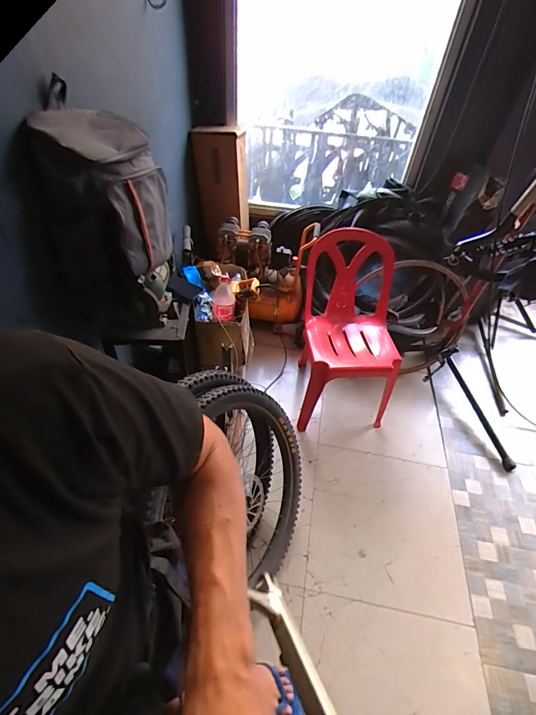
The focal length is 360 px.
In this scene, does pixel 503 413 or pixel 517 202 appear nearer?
pixel 517 202

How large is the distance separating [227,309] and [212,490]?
3.819 feet

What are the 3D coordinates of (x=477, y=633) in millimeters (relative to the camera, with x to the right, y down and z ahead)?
(720, 947, 1253)

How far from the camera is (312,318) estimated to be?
1632mm

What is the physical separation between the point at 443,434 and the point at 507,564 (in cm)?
57.0

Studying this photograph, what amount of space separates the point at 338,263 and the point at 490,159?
2.920 feet

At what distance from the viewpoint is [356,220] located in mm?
1909

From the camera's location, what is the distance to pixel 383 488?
1.585m

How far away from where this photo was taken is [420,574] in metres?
1.372

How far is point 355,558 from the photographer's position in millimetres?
1388

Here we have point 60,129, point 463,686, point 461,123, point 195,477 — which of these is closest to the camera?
point 195,477

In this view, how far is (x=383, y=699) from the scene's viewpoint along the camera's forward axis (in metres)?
1.123

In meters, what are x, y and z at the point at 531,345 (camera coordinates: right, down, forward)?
(1.619, -0.075, 2.244)

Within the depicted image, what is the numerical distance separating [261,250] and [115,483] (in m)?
1.737

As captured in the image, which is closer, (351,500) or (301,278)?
(351,500)

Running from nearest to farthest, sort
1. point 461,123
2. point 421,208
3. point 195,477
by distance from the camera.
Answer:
1. point 195,477
2. point 461,123
3. point 421,208

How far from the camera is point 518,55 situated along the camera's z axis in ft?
4.149

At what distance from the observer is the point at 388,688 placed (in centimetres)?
113.8

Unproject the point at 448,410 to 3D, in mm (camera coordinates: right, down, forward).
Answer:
(934, 275, 1886)

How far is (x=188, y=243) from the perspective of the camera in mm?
1671

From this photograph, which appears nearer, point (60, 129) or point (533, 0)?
point (60, 129)

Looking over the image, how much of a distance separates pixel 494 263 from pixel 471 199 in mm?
551

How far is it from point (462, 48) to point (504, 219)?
2.659 feet
